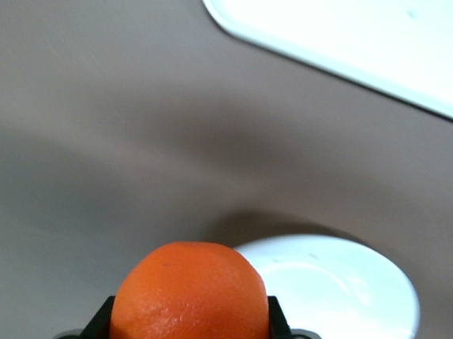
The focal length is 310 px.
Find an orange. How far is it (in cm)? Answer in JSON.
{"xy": [190, 311], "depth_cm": 11.6}
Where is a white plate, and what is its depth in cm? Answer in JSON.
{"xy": [338, 289], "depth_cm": 27.4}
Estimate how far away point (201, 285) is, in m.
0.12
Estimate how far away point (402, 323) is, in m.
0.27
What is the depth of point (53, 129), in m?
0.23
